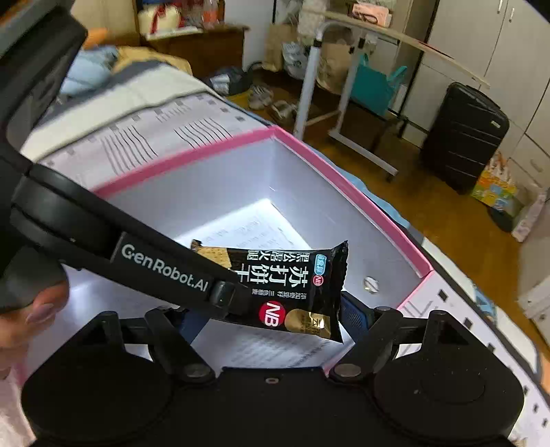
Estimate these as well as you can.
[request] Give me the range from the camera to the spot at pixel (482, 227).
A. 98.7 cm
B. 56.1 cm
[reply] A
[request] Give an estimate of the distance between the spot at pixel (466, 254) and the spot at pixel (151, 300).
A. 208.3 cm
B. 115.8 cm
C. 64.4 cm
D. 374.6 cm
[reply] B
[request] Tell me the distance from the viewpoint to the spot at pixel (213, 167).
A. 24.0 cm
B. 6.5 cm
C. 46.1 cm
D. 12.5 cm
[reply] A
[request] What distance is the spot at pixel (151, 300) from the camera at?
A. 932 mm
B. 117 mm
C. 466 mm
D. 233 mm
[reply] D
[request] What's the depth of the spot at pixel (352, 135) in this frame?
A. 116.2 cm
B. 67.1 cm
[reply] A
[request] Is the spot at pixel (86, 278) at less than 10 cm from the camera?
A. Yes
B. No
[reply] B
